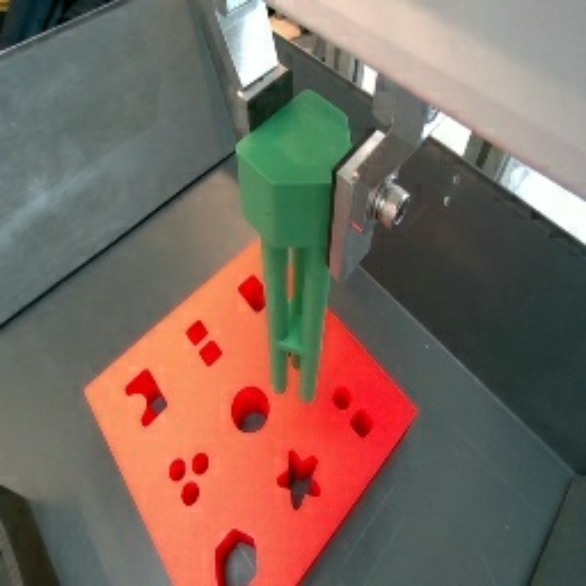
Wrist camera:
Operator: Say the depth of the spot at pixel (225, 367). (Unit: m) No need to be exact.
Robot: About 0.36 m
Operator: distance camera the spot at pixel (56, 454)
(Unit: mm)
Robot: About 367 mm
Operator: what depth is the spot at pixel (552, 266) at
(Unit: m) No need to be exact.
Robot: About 0.31 m
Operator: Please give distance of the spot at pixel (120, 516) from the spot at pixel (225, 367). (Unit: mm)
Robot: About 146 mm
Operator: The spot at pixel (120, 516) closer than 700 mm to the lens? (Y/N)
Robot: Y
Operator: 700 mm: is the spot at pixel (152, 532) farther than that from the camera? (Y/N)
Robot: N
